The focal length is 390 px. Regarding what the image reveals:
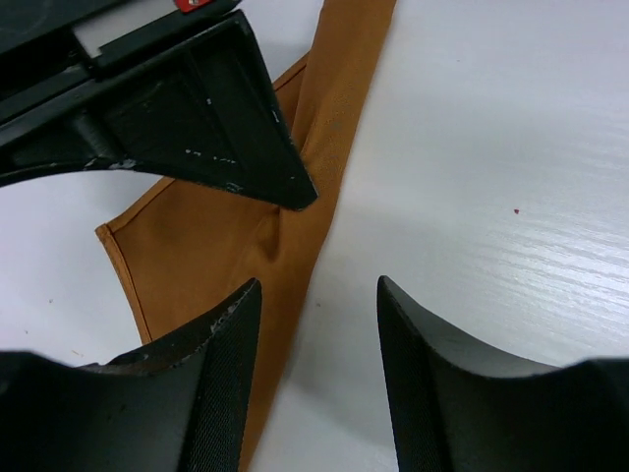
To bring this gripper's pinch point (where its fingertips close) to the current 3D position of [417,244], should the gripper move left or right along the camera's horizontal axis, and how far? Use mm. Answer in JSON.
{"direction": "right", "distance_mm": 46}

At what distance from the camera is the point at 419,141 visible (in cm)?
18.3

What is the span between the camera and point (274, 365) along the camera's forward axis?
0.183m

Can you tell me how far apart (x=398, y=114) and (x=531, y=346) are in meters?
0.119

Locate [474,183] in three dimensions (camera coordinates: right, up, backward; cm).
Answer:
(6.8, 2.4, -17.0)

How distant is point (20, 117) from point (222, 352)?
84 mm

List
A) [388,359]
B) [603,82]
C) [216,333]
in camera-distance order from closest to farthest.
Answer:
1. [216,333]
2. [388,359]
3. [603,82]

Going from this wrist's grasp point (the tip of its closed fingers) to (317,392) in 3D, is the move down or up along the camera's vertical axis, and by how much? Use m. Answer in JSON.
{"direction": "down", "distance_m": 0.053}

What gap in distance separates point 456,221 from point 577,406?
0.458 feet

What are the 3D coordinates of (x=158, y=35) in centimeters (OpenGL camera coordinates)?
(-4.7, 5.9, -11.2)

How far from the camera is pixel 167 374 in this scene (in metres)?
0.066

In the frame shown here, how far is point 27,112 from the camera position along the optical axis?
4.08 inches

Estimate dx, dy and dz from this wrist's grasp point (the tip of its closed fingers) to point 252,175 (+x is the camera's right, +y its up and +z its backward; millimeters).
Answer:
(-25, 43, -4)

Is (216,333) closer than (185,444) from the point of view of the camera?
No

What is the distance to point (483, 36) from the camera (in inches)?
7.16

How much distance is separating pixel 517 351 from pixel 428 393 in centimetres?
9.5

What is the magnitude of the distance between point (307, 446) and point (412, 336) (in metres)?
0.114

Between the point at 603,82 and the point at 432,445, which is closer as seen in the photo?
the point at 432,445

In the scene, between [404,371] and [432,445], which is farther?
[404,371]

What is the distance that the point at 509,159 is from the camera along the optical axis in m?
0.166

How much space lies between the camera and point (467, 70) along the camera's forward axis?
18.2cm

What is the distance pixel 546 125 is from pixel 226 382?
0.162 m

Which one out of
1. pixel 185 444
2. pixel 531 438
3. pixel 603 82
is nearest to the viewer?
pixel 531 438

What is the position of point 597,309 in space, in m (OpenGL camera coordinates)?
(0.104, -0.027, -0.144)

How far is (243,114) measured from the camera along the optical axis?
14.4 cm

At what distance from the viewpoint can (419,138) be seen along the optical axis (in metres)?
0.184

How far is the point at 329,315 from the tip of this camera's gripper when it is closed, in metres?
0.039
